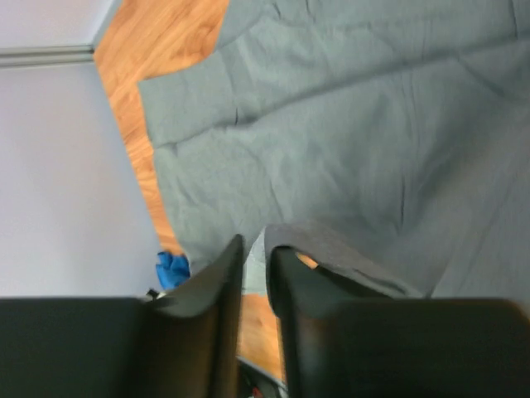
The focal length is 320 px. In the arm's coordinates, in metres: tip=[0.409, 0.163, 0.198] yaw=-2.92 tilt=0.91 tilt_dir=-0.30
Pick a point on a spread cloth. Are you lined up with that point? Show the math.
Spread cloth: pixel (348, 124)
Spot straight below the gripper: (424, 157)
Offset right in the image ≈ -0.072 m
Offset up in the image ≈ 0.013 m
Image right, in the arm's axes = (cos(yaw), sin(yaw)) = (cos(-2.92), sin(-2.92)) = (-0.976, -0.220)
Image up, in the arm's axes = (-sin(yaw), cos(yaw)) = (0.220, -0.976)
Move = offset right * image right + offset up * image up = -0.072 * (-0.976, -0.220) + 0.013 * (0.220, -0.976) = (0.073, 0.003) m
Target = tip + move = (0.409, 0.163) + (0.073, 0.003) = (0.482, 0.166) m
Length of the move = sqrt(0.073^2 + 0.003^2) = 0.073 m
Lined up (within 0.02 m)? 0.073 >= 0.02, so no
